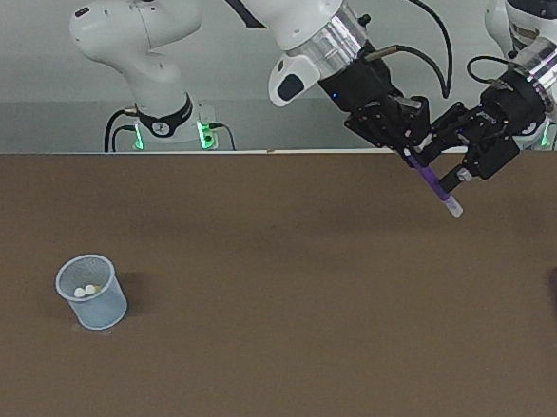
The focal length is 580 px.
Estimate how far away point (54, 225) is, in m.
1.115
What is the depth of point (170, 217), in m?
1.133
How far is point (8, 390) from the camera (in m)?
0.922
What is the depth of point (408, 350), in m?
0.976
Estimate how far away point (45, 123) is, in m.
1.933
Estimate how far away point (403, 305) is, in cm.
102.7
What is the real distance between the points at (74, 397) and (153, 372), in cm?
12.3
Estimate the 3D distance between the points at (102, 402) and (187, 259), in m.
0.291
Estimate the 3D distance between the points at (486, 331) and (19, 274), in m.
0.835
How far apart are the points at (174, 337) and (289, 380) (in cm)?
21.3
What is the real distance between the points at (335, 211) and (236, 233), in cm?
19.6
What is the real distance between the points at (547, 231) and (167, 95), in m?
0.827
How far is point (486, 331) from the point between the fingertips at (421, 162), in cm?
36.9
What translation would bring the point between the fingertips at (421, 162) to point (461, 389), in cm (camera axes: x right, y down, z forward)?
8.6, 33.6, 17.5
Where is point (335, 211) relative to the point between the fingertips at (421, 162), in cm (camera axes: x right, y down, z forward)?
-12.3, 2.8, 38.1
